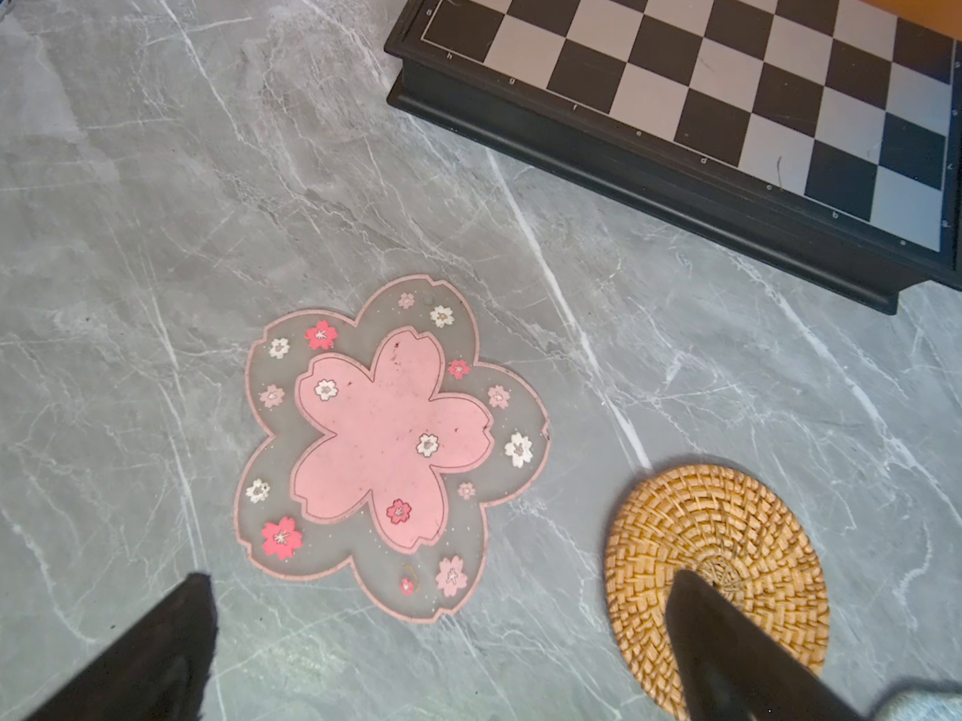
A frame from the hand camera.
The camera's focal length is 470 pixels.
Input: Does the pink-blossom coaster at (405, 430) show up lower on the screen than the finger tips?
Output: No.
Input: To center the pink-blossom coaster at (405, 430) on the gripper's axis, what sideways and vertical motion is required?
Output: You'd move 0.6 inches left and 2.2 inches down.
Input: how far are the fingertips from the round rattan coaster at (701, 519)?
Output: It measures 7.3 inches.
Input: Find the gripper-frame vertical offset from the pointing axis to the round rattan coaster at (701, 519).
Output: Shift 3.5 inches down.
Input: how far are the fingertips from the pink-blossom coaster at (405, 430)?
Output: It measures 5.4 inches.
